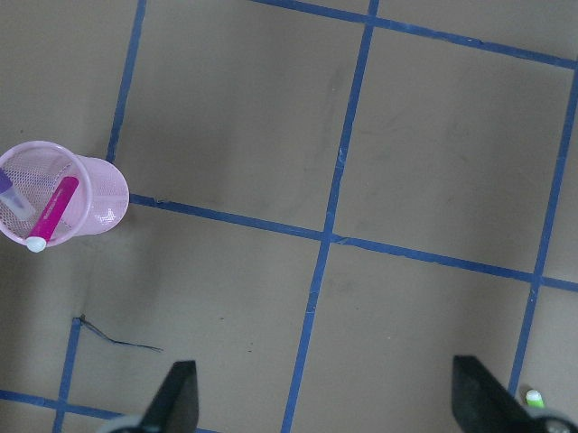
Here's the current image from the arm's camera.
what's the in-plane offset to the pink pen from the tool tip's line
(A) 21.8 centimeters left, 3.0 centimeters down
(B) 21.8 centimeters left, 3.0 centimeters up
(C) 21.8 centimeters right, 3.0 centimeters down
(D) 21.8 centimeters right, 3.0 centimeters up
(B) 21.8 centimeters left, 3.0 centimeters up
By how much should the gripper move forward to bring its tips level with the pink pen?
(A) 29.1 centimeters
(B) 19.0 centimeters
(B) 19.0 centimeters
